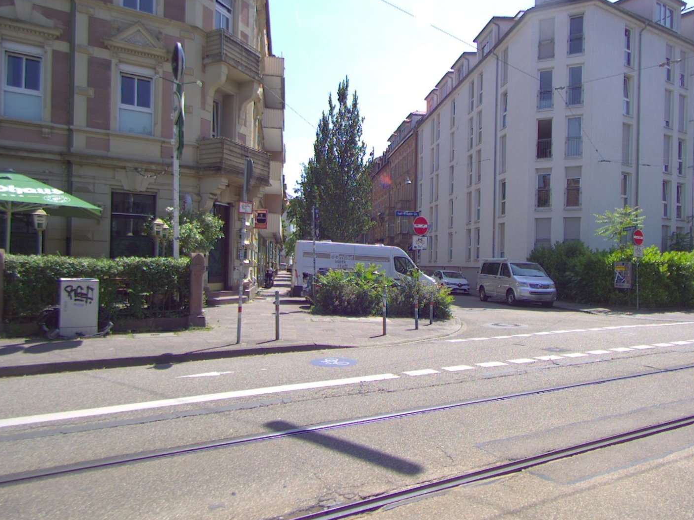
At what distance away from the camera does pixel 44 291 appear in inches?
363

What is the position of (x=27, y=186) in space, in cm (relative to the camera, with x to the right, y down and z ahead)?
(-698, -154, 1073)

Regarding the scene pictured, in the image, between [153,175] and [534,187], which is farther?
[534,187]

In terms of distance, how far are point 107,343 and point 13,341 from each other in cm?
144

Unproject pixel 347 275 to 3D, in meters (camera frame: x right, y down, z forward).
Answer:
(0.02, 0.46, 15.25)

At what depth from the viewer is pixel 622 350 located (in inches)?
339

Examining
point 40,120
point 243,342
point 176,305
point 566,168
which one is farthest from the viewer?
point 566,168

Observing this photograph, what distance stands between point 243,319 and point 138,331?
8.33 ft

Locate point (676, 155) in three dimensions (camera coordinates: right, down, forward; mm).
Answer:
(21180, -6480, 30687)

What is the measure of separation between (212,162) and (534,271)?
1393 cm

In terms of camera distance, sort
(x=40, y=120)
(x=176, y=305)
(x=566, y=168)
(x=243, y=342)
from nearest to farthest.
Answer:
(x=243, y=342) < (x=176, y=305) < (x=40, y=120) < (x=566, y=168)

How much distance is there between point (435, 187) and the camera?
44.0m

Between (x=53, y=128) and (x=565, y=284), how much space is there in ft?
70.2

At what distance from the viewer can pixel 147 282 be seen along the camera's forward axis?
10.1 m

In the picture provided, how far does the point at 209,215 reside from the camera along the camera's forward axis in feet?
48.2

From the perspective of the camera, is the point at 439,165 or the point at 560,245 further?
the point at 439,165

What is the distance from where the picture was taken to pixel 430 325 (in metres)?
11.7

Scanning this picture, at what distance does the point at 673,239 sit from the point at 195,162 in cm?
2819

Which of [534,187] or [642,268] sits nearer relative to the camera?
[642,268]

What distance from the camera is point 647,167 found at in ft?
93.8

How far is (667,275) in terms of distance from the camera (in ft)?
63.0

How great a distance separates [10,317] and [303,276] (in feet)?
25.9

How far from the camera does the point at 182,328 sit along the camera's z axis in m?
9.24
